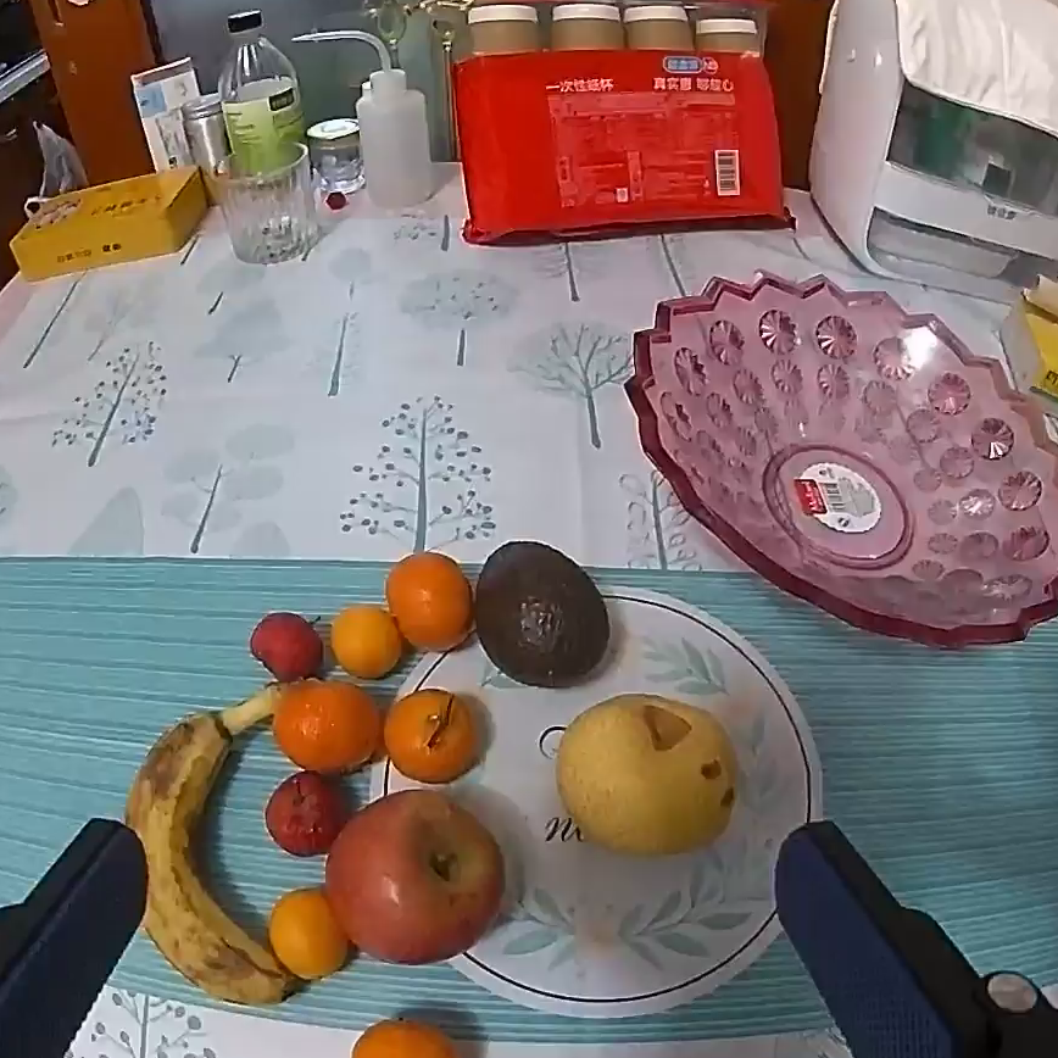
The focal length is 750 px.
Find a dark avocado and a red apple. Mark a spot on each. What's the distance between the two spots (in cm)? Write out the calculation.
Dark avocado: pixel (541, 611), depth ≈ 31.1 cm
Red apple: pixel (412, 869), depth ≈ 24.9 cm
Gap in the image plane ≈ 10.3 cm
Depth gap = 31.1 − 24.9 = 6.2 cm
Distance = √(gap in the image plane² + depth gap²) = √(10.3² + 6.2²) = 12.0 cm
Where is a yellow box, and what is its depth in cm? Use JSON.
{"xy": [149, 215], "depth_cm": 56.4}
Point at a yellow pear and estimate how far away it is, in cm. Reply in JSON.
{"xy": [642, 766], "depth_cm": 26.3}
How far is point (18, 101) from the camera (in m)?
1.30
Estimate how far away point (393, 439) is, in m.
0.44
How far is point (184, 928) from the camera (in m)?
0.27
